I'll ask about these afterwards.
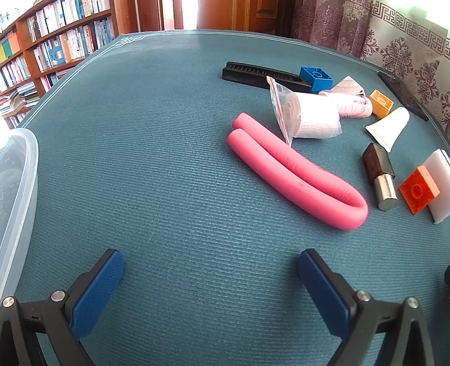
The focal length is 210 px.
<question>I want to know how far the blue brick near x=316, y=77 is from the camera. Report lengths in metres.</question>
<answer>0.210 m</answer>
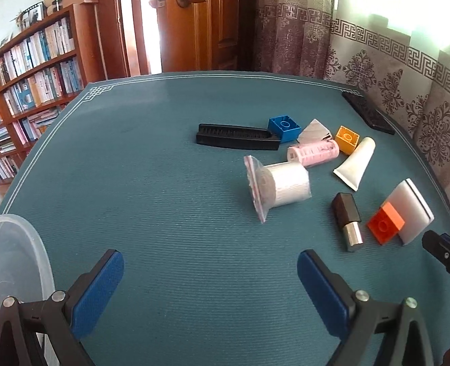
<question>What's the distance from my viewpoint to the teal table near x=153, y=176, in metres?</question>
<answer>0.216 m</answer>
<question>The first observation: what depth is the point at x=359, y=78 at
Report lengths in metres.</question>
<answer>0.299 m</answer>
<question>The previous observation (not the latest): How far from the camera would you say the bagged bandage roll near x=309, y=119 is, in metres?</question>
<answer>0.142 m</answer>
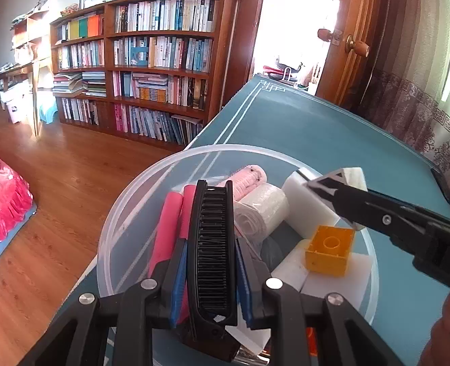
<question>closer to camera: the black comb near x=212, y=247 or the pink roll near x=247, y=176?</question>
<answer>The black comb</answer>
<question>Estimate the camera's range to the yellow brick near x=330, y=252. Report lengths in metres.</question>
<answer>0.125 m</answer>
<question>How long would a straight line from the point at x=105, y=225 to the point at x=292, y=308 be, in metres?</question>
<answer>0.129 m</answer>
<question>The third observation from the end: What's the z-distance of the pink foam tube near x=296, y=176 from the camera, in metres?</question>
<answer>0.126 m</answer>
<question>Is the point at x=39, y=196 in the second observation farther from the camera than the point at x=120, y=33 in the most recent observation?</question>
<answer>No</answer>
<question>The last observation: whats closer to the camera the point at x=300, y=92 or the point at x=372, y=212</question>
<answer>The point at x=372, y=212</answer>
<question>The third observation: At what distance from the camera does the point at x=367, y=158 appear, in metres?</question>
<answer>0.339 m</answer>
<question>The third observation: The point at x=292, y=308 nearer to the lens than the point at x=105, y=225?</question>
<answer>Yes</answer>
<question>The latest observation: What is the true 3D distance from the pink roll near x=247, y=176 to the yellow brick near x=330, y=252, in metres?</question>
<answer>0.101 m</answer>
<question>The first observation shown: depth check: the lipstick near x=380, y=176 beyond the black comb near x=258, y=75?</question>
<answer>No</answer>
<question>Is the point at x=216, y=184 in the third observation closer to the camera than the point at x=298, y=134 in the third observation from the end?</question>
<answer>No</answer>
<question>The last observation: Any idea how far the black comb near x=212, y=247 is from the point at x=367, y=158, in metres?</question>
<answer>0.379 m</answer>
